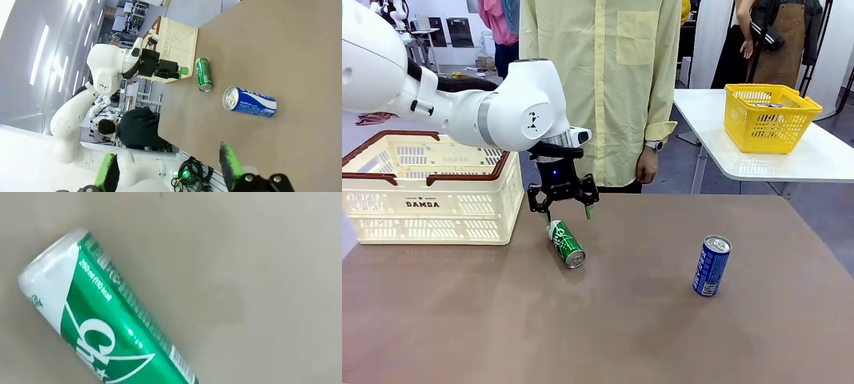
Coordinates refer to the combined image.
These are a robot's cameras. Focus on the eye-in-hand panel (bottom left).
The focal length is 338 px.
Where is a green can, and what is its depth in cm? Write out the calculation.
Position in the image: (109, 345)
Opposite edges: (83, 359), (144, 309)
Size in pixels = sqrt((144 - 83)^2 + (359 - 309)^2) = 79 px
Real size: about 4.7 cm
Distance = focal length * real size / size in pixels = 338 * 4.7 / 79 = 20.1 cm
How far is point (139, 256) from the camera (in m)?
0.226
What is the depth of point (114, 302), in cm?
18.5
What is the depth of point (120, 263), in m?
0.225
